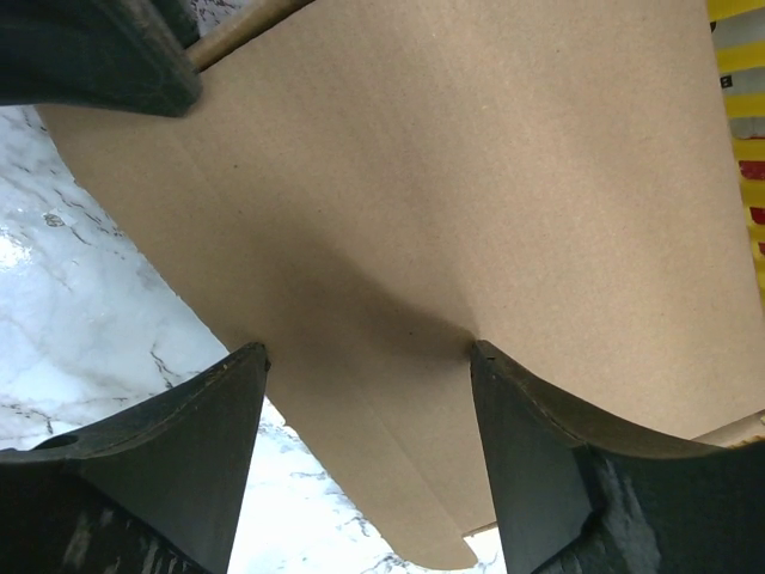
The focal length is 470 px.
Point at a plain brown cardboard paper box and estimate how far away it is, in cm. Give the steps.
Location: (397, 179)
Edges: (229, 347), (729, 150)
Span in the image = √((729 - 229)² + (347 - 150)²) = 537 px
Physical span ≈ 16.1 cm
Depth = focal length × physical span / span in the image = 470 × 16.1 / 537 = 14.1 cm
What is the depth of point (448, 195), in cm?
13.4
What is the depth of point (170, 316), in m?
0.159
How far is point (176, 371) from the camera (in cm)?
16.4
